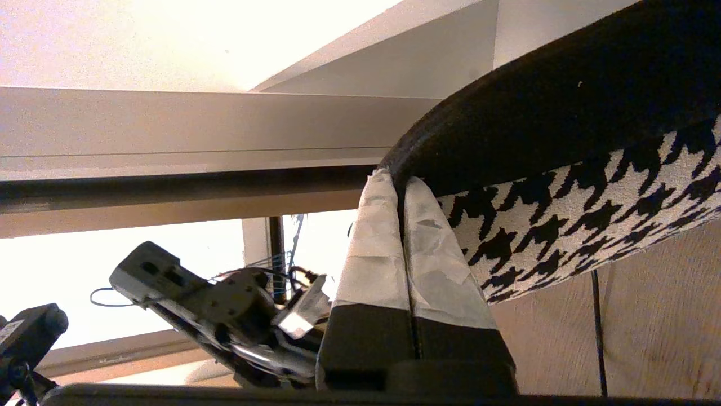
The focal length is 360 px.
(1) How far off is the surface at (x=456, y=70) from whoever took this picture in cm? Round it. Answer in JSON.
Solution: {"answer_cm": 66}
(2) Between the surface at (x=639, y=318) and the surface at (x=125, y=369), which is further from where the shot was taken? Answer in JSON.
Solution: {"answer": "surface at (x=125, y=369)"}
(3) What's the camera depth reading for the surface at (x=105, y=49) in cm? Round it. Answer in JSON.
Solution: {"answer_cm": 47}
